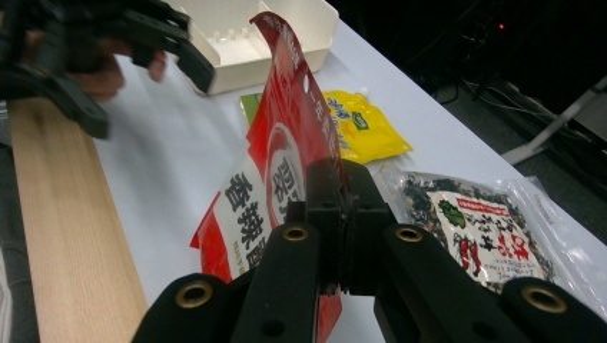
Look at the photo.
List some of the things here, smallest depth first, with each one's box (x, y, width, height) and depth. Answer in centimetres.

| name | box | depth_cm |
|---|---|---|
| clear plastic food package | [374, 163, 233, 154] | 33.6 |
| yellow plastic pouch | [322, 90, 90, 73] | 42.2 |
| white plastic bin | [166, 0, 173, 94] | 49.1 |

